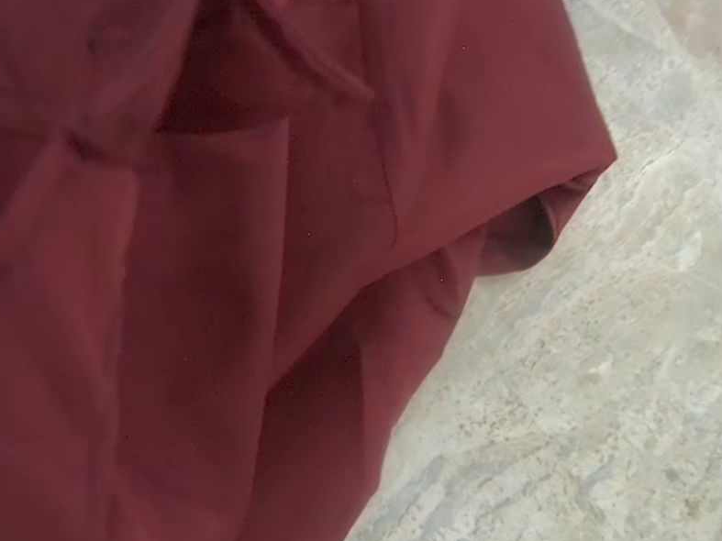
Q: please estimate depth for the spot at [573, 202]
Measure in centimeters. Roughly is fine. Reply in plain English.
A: The spot at [573, 202] sits 25 centimeters from the camera.
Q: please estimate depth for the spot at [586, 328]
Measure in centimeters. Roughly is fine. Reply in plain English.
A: The spot at [586, 328] sits 25 centimeters from the camera.
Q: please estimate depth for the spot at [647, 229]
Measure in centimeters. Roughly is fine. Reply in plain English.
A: The spot at [647, 229] sits 27 centimeters from the camera.
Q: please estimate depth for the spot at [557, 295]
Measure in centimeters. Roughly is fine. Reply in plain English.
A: The spot at [557, 295] sits 25 centimeters from the camera.
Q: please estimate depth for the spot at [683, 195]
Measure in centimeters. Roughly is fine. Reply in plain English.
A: The spot at [683, 195] sits 28 centimeters from the camera.
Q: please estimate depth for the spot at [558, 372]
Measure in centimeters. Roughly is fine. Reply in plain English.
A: The spot at [558, 372] sits 24 centimeters from the camera.
